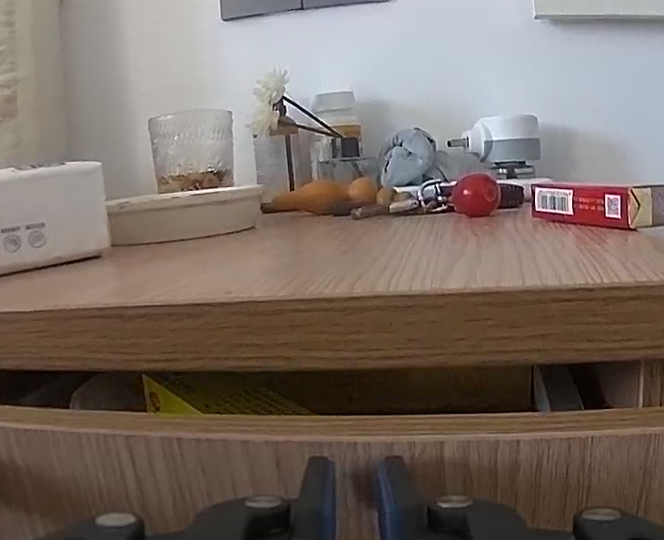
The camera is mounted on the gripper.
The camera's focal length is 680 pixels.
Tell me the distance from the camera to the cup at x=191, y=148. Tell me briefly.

The cup at x=191, y=148 is at a depth of 573 mm.

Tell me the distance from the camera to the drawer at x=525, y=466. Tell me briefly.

The drawer at x=525, y=466 is at a depth of 140 mm.

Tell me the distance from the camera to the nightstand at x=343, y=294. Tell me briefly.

The nightstand at x=343, y=294 is at a depth of 212 mm.

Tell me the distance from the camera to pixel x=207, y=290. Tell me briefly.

Pixel x=207, y=290 is at a depth of 238 mm.

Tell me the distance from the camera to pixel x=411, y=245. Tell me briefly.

Pixel x=411, y=245 is at a depth of 317 mm.

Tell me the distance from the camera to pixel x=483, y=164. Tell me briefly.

Pixel x=483, y=164 is at a depth of 588 mm.

